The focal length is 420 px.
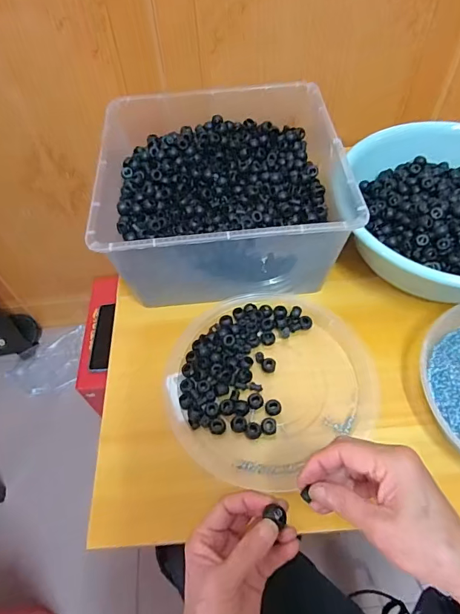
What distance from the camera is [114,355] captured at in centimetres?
51.3

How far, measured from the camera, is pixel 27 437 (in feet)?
3.142

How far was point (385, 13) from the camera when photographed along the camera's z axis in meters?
0.577

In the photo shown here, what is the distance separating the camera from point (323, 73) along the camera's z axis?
63.7 cm

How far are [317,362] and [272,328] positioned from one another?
0.223ft

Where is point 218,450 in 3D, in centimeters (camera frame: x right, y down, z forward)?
(-1.3, 15.2, 44.0)

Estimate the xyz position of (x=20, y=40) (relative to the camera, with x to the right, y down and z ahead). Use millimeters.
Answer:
(-289, -367, 574)

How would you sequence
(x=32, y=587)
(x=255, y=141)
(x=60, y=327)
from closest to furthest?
(x=255, y=141), (x=32, y=587), (x=60, y=327)

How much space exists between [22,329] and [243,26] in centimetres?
84.9

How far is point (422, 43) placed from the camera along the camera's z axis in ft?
2.002

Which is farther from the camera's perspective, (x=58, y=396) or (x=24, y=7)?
(x=58, y=396)

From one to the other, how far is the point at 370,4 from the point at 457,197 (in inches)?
11.45

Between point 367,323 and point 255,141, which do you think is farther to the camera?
point 255,141

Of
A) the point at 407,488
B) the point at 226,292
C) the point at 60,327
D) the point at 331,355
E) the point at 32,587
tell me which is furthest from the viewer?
the point at 60,327

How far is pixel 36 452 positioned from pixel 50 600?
0.292 m

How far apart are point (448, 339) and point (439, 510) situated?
0.277 meters

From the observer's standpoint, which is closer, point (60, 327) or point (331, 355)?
point (331, 355)

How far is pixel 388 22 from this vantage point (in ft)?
1.924

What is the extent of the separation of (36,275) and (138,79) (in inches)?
21.75

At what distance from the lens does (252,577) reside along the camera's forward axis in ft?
1.055

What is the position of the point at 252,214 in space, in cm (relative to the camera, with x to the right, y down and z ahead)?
(2.8, -11.7, 52.5)

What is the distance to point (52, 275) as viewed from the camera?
1006 mm

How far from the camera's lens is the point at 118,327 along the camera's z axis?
21.24 inches
